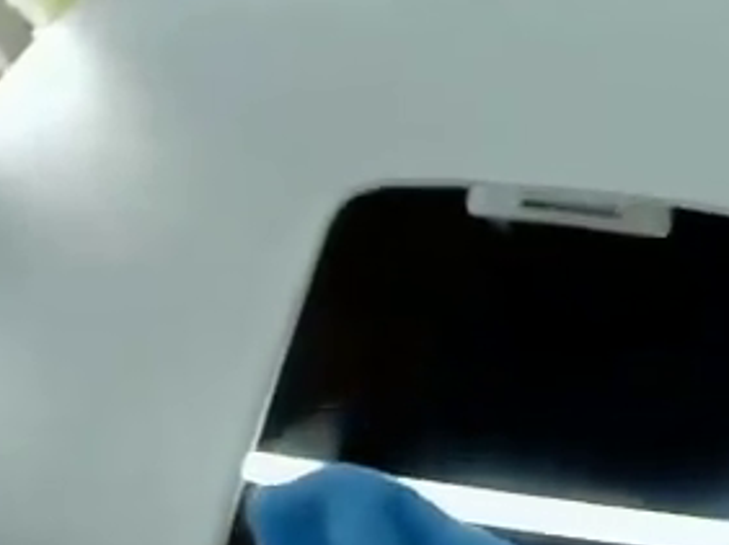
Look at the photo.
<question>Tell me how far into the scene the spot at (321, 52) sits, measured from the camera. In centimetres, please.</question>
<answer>28.8 centimetres.</answer>
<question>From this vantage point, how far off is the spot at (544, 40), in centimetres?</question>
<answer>24.2 centimetres.</answer>
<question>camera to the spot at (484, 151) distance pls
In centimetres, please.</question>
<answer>20.4 centimetres.</answer>
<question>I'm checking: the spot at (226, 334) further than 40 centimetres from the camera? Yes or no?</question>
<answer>No.</answer>
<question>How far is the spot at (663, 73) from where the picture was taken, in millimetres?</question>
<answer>209 millimetres.</answer>
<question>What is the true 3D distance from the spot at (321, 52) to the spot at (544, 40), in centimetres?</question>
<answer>11.7 centimetres.</answer>
